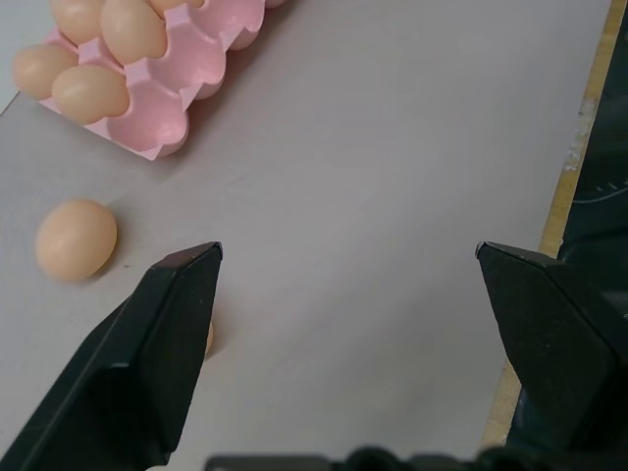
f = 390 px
the spot at (367,206) depth from viewpoint (centimeters): 21.5
measured depth of the spot at (341,268) (centimeters): 20.4
camera-nearest of the spot at (195,235) and the spot at (599,377): spot at (599,377)
camera range to the spot at (303,363) (centimeters): 19.1
distant one of the spot at (341,83), the spot at (287,385): spot at (341,83)
the spot at (287,385) to the spot at (341,83) dist (centimeters): 18.3
